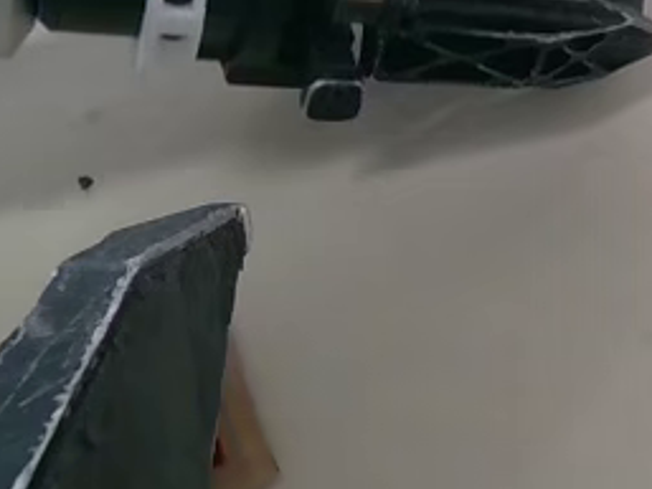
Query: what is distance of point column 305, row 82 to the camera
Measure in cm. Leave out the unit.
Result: 20.4
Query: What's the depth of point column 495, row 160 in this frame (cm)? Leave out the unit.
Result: 21.4
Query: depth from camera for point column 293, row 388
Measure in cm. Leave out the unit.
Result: 18.9
